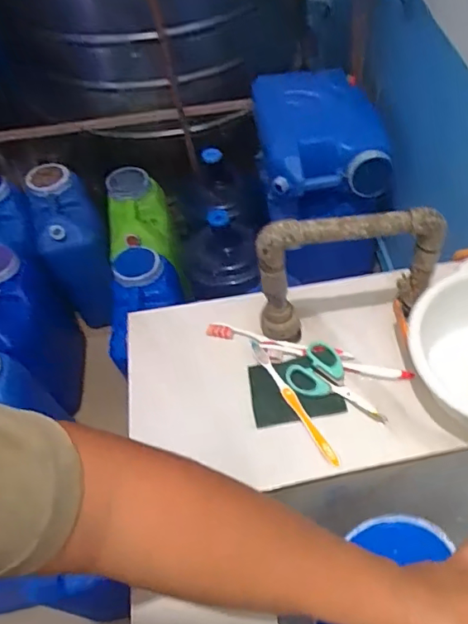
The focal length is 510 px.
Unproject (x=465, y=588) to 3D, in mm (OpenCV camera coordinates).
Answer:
(181, 217, 350)

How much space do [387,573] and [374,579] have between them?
0.054ft

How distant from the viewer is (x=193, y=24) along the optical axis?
5.069 ft

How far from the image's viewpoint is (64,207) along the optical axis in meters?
1.72

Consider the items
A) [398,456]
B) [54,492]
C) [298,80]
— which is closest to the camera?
[54,492]

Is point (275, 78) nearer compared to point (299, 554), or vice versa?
point (299, 554)

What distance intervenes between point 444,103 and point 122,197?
1.02 m

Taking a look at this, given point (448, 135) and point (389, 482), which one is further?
point (448, 135)

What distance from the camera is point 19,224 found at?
1.69 metres

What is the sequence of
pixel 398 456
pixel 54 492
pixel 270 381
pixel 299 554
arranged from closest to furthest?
pixel 54 492 < pixel 299 554 < pixel 398 456 < pixel 270 381

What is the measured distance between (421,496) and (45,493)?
1.470 ft

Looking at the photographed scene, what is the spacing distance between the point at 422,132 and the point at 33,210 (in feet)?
3.96

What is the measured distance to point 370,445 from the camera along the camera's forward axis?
1.710 ft

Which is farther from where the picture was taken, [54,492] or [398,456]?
[398,456]

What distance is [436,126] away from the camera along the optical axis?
1.62 meters

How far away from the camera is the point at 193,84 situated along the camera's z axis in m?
1.68

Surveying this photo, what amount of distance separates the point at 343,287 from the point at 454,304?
15.8cm

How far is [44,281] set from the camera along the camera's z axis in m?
1.74

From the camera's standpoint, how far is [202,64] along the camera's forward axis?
1.64 metres

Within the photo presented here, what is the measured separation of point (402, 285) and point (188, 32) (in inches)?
49.70

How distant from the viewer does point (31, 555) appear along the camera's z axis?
0.29 meters

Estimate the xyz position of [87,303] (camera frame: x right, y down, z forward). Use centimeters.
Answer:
(-45.0, -1.0, 181.0)

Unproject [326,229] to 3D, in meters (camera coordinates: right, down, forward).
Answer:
(0.095, -0.078, 0.507)
